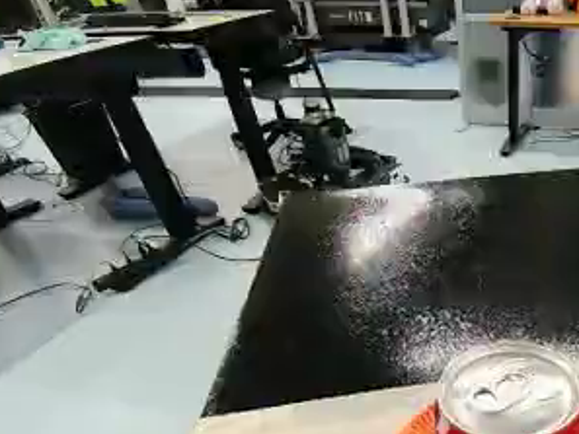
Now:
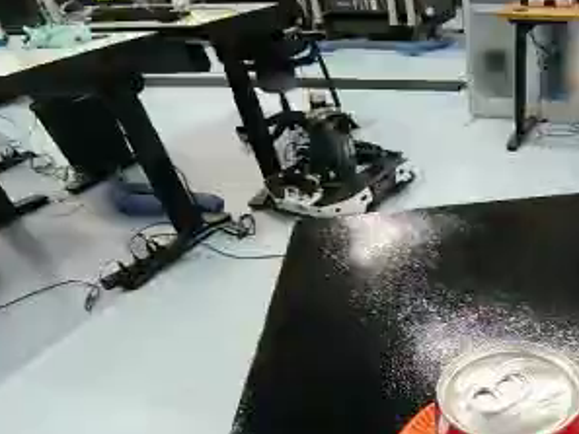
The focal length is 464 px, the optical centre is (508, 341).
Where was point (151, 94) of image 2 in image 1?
[147, 102]
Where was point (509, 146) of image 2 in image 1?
[503, 152]
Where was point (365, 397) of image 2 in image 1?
[351, 348]
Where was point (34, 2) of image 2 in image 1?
[30, 8]
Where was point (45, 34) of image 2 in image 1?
[40, 37]
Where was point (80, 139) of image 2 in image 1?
[75, 145]
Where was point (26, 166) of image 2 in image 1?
[19, 172]
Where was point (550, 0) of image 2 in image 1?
[542, 9]
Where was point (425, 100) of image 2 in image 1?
[420, 108]
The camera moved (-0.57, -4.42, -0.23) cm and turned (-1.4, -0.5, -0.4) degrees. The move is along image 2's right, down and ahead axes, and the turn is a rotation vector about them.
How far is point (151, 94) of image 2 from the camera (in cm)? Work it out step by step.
Same point in image 1: (147, 102)
Lens distortion: too large to triangulate
Depth ≈ 381.2 cm
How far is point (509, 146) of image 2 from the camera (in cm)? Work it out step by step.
Same point in image 1: (503, 152)
Lens distortion: small
With the camera's turn undone = (503, 152) rotated by (1.4, 0.5, 0.4) degrees = (508, 139)
Shift in y = 139 - 146 = -7 px, too small to triangulate
Depth ≈ 281.7 cm
